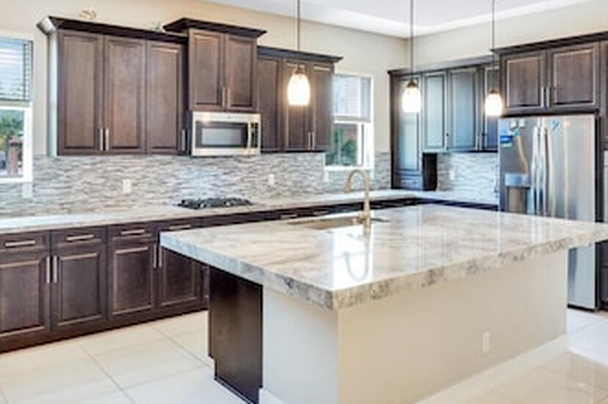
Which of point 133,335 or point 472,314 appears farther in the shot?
point 133,335

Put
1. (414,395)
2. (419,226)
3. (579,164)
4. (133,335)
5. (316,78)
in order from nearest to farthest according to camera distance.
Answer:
(414,395)
(419,226)
(133,335)
(579,164)
(316,78)

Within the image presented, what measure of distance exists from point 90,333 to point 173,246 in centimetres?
175

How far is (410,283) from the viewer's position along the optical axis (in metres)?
2.31

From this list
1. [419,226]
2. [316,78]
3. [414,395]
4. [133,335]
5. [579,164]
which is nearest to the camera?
[414,395]

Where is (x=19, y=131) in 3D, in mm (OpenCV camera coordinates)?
(-2364, -589, 4286)

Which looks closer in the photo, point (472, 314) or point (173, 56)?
point (472, 314)

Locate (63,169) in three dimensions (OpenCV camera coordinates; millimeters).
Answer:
(-2053, -280, 4458)

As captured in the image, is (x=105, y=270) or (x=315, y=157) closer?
(x=105, y=270)

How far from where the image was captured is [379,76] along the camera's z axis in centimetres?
706

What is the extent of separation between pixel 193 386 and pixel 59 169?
2238mm

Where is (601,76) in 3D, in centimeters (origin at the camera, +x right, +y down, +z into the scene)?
(266, -115, 492)

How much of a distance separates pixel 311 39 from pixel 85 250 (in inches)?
145

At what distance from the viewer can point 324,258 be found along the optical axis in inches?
102

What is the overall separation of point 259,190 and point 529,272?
9.60ft

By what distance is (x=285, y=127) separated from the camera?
18.8ft

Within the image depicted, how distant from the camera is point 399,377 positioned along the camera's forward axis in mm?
2942

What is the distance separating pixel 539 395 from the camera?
11.2 feet

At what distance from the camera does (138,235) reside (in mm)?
4343

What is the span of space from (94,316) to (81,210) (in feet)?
3.16

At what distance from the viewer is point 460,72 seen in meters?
6.35

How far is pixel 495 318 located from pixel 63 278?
3.01 metres

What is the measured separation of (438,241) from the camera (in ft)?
10.0
